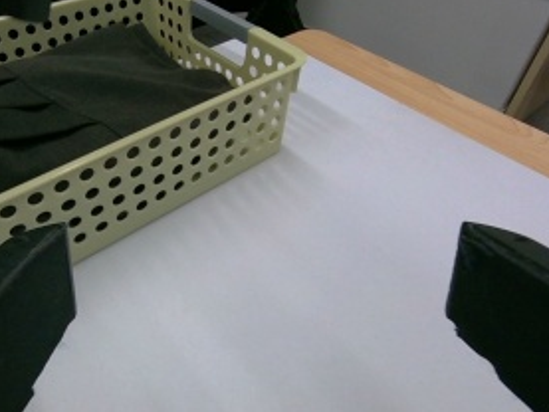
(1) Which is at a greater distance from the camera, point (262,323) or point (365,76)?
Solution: point (365,76)
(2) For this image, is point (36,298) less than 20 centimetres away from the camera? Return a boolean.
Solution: true
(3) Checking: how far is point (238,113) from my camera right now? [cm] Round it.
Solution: around 29 centimetres
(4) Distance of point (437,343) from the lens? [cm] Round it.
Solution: around 25 centimetres
